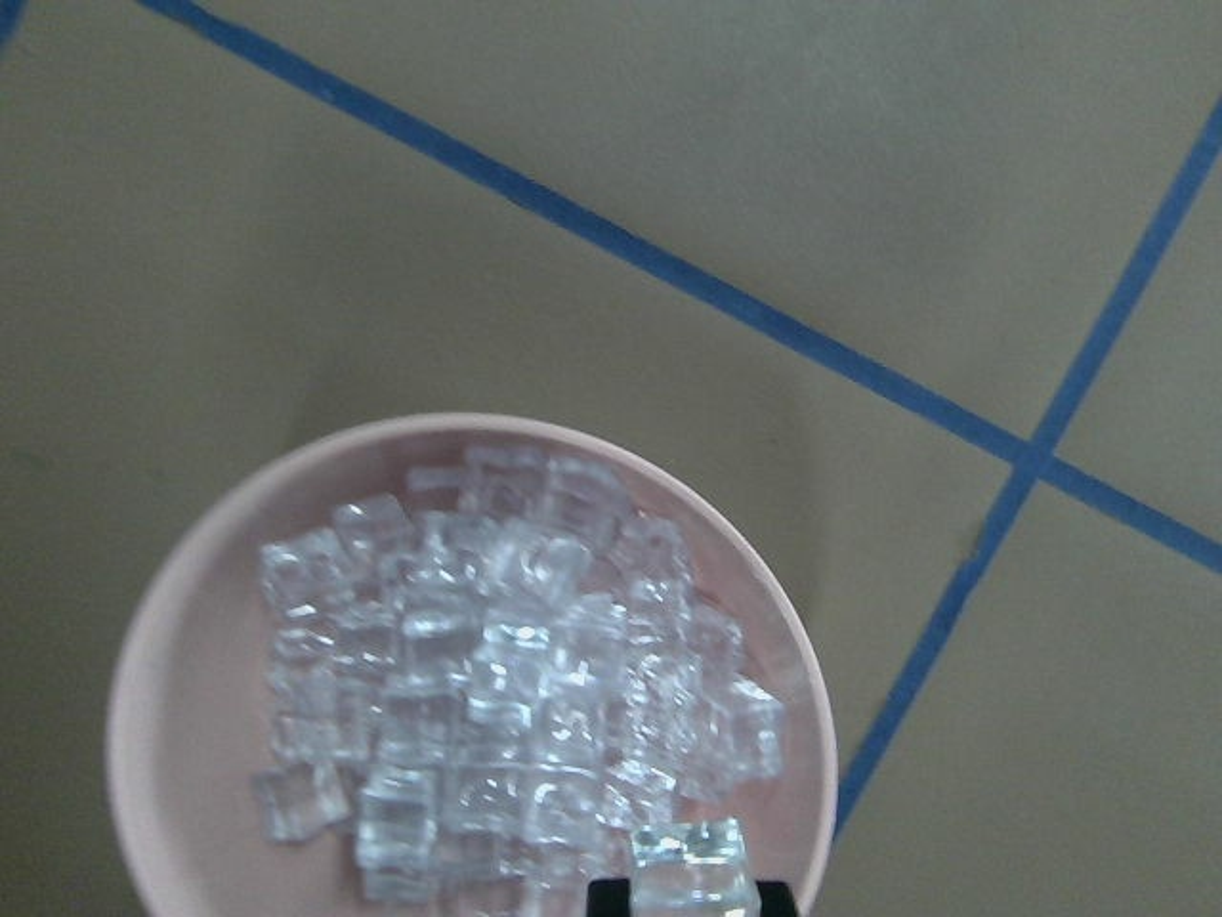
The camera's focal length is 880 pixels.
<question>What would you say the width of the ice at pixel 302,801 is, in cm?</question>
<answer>approx. 2.6 centimeters</answer>
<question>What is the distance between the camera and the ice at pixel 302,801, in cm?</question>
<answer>approx. 29.6 centimeters</answer>
